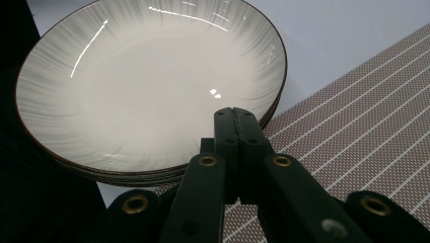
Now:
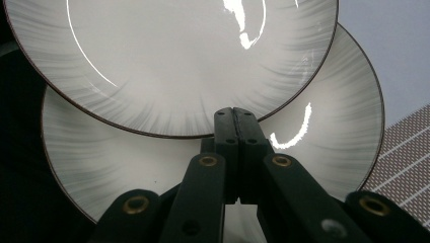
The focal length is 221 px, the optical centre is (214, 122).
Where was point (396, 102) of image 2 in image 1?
[314, 78]
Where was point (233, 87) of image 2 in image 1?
[183, 77]
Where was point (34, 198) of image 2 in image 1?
[21, 194]
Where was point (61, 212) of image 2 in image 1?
[46, 204]
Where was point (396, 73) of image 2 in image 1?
[315, 57]
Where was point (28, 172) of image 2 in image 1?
[15, 172]
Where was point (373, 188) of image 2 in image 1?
[294, 141]
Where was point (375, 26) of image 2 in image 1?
[301, 24]
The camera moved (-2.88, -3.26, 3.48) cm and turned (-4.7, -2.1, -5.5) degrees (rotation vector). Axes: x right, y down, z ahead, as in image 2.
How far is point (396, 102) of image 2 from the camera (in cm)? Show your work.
In image 1: (314, 78)
Lens distortion: small
Corrected for the turn = (314, 78) rotated by (4.7, 2.1, 5.5) degrees = (331, 68)
Parallax in x = 331 - 396 = -65 px
Pixels from centre = 331 - 214 = 117 px
Depth = (focal length * move right - pixels from centre * move ahead) / parallax = (221 * (-2.88) - 117 * 3.48) / (-65) = (-636.48 - 407.16) / (-65) = -1043.64 / (-65) = 16.1 cm
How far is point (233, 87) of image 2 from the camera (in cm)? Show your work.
In image 1: (183, 77)
Lens distortion: small
Corrected for the turn = (183, 77) rotated by (4.7, 2.1, 5.5) degrees = (196, 56)
Parallax in x = 196 - 233 = -37 px
Pixels from centre = 196 - 214 = -18 px
Depth = (focal length * move right - pixels from centre * move ahead) / parallax = (221 * (-2.88) - (-18) * 3.48) / (-37) = (-636.48 - (-62.64)) / (-37) = -573.84 / (-37) = 15.5 cm
